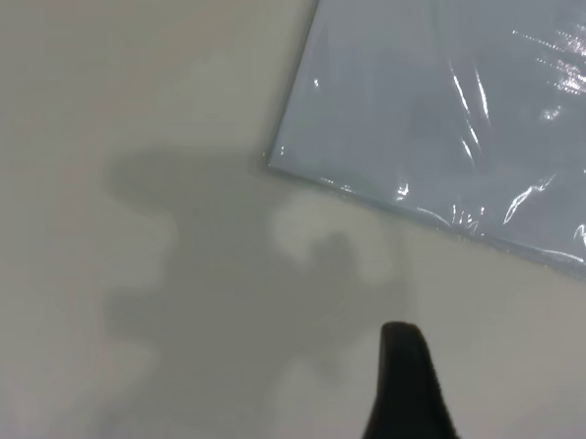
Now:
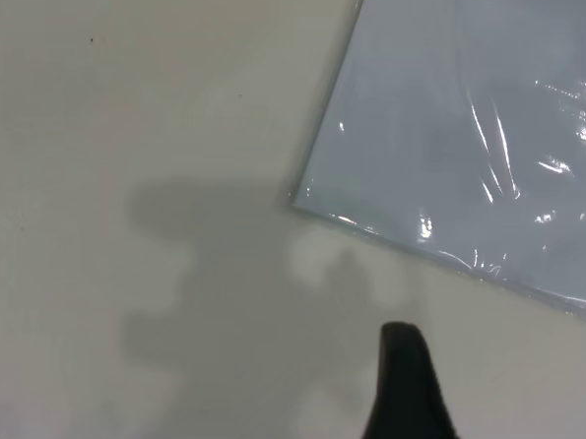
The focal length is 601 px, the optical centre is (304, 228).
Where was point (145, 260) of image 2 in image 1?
[118, 225]
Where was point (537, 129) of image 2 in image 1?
[515, 81]
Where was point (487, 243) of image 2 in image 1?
[465, 199]
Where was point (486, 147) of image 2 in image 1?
[463, 101]
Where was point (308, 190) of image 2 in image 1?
[283, 148]
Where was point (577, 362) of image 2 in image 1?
[555, 315]
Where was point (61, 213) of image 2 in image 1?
[29, 178]
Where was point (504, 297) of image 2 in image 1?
[483, 253]
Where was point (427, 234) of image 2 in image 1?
[405, 191]
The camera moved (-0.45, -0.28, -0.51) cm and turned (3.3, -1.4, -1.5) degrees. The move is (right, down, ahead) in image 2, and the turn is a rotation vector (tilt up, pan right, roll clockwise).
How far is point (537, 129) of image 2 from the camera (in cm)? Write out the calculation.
Match in image 1: (515, 81)
Lens distortion: small
Without the rotation = (515, 81) rotated by (-3.3, 1.4, 1.5) degrees = (532, 122)
Parallax in y = 122 − 129 = -7 px, too small to triangulate
Estimated depth ≈ 35.0 cm
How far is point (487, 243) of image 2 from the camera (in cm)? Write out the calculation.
Match in image 1: (465, 199)
Lens distortion: small
Without the rotation = (465, 199) rotated by (-3.3, 1.4, 1.5) degrees = (481, 238)
Parallax in x = 481 − 487 = -6 px, too small to triangulate
Estimated depth ≈ 34.8 cm
